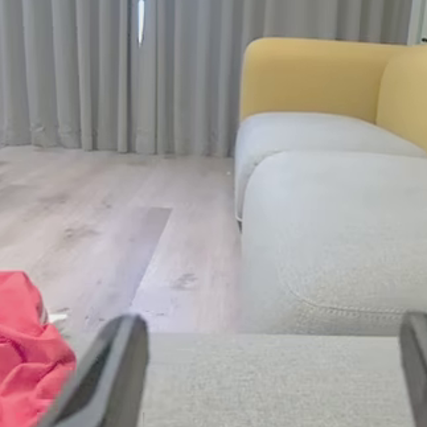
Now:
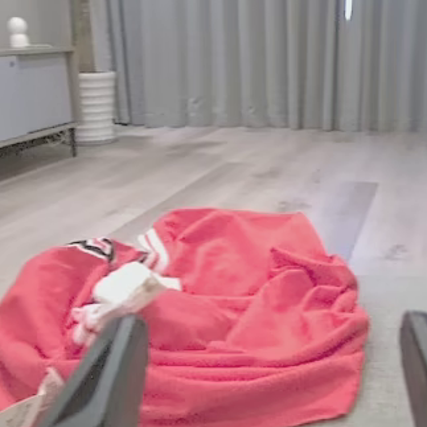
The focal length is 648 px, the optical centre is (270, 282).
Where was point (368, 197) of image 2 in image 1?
[160, 224]
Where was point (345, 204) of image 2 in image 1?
[136, 231]
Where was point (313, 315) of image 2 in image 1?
[11, 401]
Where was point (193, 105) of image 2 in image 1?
out of view
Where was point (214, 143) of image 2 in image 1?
out of view
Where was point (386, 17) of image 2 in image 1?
[178, 42]
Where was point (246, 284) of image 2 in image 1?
out of view
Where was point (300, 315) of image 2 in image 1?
out of view
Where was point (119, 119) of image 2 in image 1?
out of view
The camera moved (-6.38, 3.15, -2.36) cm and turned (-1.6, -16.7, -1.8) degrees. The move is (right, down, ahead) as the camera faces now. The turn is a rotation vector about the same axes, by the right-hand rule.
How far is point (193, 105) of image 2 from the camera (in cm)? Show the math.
In image 1: out of view, so can't triangulate
Depth by eye ≈ 396.3 cm
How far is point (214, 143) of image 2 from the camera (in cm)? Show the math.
In image 1: out of view, so can't triangulate
Depth by eye ≈ 338.4 cm
